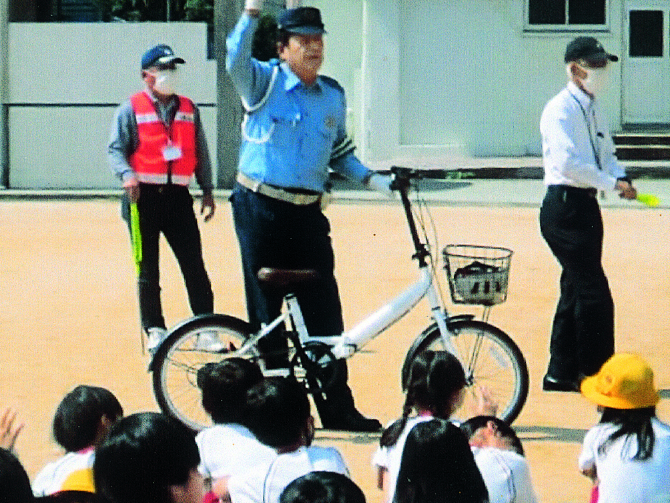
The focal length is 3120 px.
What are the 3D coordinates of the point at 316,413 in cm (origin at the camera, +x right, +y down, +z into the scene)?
(-9, 77, 1487)

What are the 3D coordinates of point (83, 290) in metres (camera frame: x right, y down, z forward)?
(-1.75, 0.27, 21.66)

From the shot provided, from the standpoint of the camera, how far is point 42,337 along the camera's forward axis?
17.9 m

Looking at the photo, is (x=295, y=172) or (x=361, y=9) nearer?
(x=295, y=172)

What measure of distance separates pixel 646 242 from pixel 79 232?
549cm

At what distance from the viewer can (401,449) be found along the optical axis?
8955mm

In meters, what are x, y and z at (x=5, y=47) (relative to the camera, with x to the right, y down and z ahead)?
(-4.22, -2.60, 39.87)

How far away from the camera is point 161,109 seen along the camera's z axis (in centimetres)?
1738

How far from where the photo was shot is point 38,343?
17.5 m

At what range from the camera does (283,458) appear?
885 cm

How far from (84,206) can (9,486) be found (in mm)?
29583

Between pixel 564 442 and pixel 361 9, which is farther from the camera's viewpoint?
pixel 361 9

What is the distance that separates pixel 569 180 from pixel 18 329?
436 cm

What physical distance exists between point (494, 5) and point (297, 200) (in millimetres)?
33801

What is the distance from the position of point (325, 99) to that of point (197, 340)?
121 cm

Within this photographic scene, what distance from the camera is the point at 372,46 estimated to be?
154 ft

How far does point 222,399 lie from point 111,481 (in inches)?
116

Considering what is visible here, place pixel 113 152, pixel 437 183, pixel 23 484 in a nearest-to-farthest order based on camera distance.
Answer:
pixel 23 484 < pixel 113 152 < pixel 437 183

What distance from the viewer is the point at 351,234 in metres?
28.7

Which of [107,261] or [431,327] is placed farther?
[107,261]

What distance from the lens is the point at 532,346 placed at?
17.6 m

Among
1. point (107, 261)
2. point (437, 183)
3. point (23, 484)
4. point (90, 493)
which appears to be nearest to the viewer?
point (23, 484)

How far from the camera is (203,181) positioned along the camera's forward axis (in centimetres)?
1760
